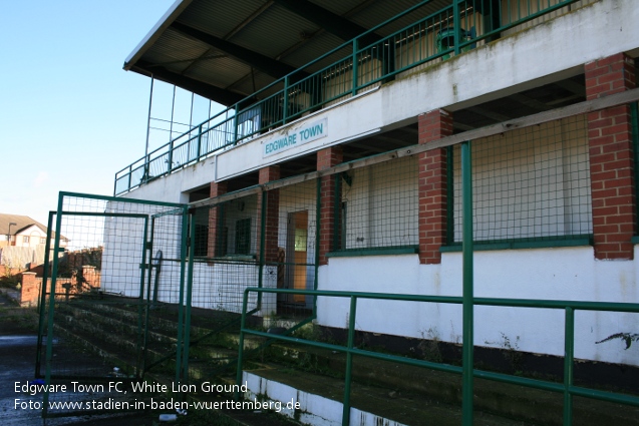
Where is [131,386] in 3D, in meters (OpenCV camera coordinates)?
(-2.52, 2.33, 6.86)

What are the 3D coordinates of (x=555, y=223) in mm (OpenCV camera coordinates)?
(3160, 134, 6832)

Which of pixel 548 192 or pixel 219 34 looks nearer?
pixel 548 192

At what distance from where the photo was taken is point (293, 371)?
5.93 m

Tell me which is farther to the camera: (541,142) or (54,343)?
(54,343)

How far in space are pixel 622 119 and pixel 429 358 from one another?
133 inches

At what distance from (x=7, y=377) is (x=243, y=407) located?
451 cm

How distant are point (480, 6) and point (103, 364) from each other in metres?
8.84

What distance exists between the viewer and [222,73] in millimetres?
15797

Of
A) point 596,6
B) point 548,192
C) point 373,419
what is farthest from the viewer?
point 548,192

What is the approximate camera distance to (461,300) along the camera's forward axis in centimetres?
335

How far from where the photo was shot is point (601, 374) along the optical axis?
15.6 ft

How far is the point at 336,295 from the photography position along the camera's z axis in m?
4.68

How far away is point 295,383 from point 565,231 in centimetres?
412

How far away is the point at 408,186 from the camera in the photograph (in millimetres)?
8969

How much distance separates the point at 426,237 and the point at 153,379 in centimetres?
409

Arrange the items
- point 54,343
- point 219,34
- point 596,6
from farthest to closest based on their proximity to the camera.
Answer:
1. point 219,34
2. point 54,343
3. point 596,6

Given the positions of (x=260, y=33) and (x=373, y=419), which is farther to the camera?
(x=260, y=33)

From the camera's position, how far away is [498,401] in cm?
427

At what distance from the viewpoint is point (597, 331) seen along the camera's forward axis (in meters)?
4.82

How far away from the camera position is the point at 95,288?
8.17 m

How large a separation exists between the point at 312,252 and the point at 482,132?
25.9 feet

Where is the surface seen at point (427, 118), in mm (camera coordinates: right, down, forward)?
(1524, -1326, 7168)
